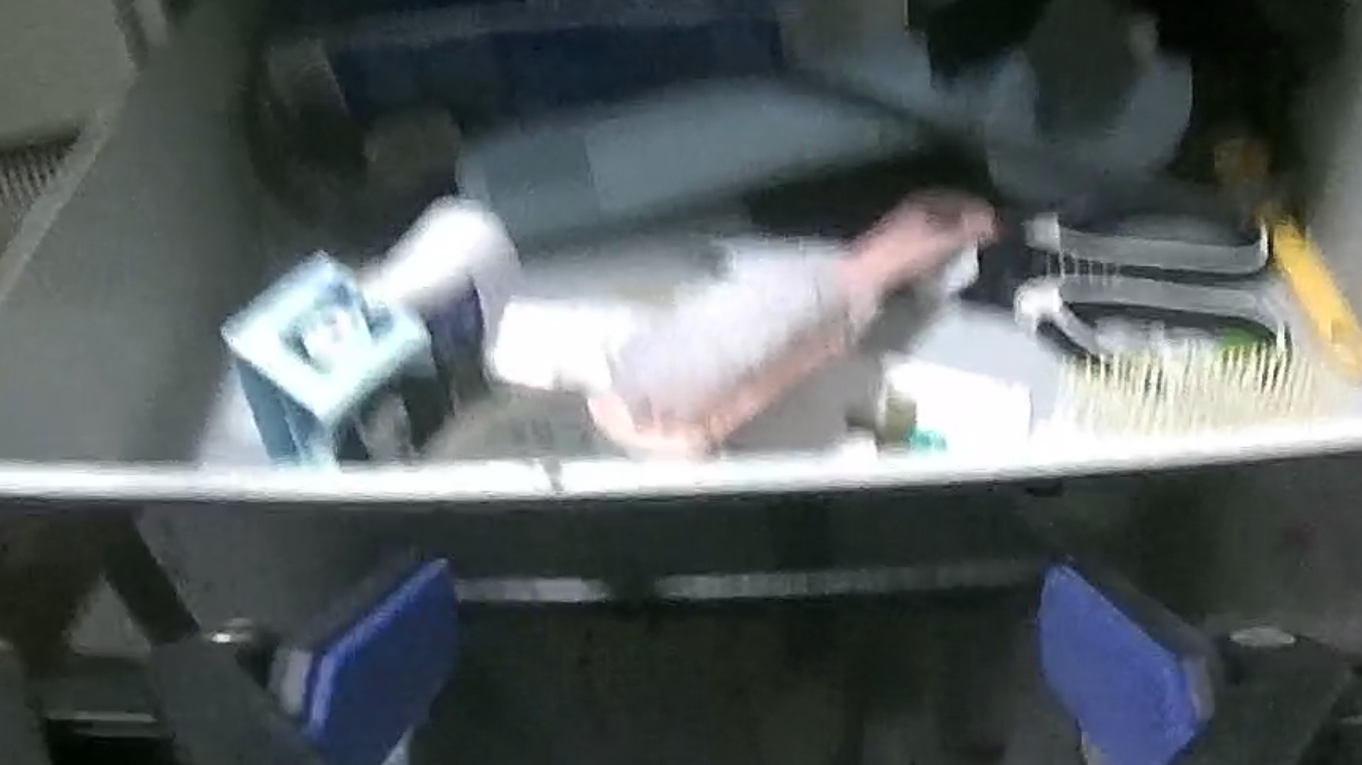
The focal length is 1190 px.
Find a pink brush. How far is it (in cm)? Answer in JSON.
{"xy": [727, 352], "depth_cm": 28.7}
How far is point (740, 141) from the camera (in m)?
0.38
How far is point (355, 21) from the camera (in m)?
0.41
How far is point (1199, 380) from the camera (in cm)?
33.1
